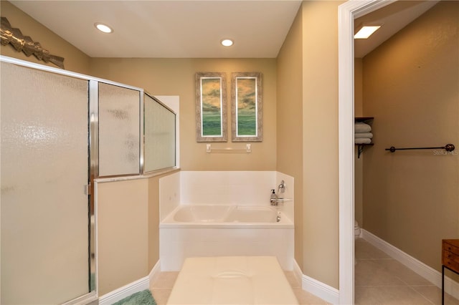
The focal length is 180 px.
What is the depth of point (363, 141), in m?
2.322
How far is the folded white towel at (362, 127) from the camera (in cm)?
233.6
